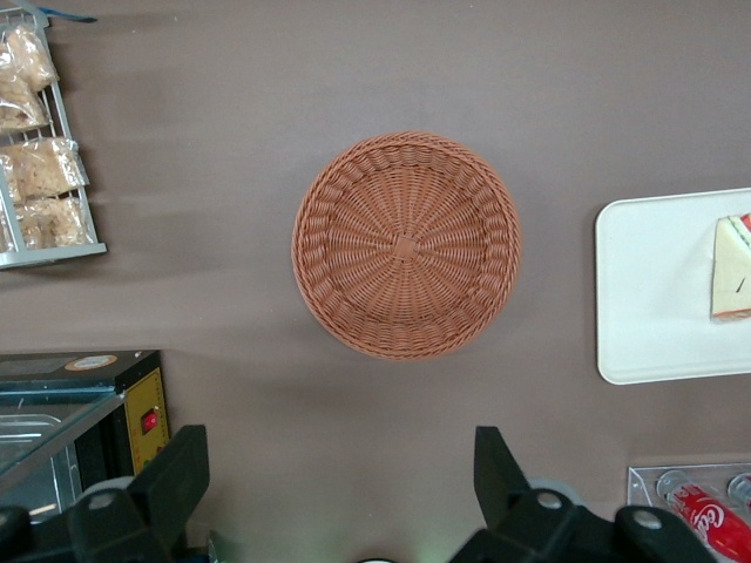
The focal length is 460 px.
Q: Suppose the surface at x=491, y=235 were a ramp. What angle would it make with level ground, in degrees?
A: 49°
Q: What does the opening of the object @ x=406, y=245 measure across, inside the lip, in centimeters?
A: 27.6 cm
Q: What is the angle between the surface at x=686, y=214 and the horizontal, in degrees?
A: 0°
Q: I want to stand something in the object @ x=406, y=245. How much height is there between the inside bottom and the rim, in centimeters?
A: 4.2 cm
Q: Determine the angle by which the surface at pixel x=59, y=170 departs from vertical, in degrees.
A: 73°
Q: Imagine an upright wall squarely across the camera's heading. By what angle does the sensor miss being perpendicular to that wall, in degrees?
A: 9°
